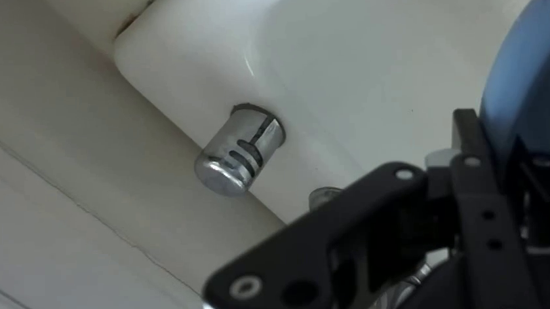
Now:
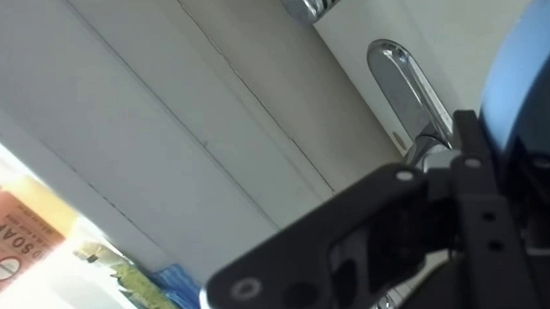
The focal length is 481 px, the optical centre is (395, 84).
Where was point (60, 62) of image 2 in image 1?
out of view
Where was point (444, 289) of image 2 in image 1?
on the gripper
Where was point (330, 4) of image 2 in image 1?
[257, 169]
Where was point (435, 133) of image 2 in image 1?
hidden
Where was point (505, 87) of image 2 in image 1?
moved
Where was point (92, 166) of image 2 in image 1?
out of view
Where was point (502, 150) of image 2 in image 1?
on the gripper
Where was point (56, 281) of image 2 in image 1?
out of view
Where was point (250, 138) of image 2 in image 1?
out of view
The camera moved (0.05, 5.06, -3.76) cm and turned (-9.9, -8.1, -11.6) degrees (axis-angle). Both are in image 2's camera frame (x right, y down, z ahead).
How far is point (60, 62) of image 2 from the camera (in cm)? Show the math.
Same point in image 1: out of view, so can't triangulate
Depth by eye: about 36.3 cm
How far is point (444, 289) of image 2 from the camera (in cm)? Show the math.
Same point in image 1: it moves with the camera, so can't triangulate
Depth by eye: about 8.6 cm
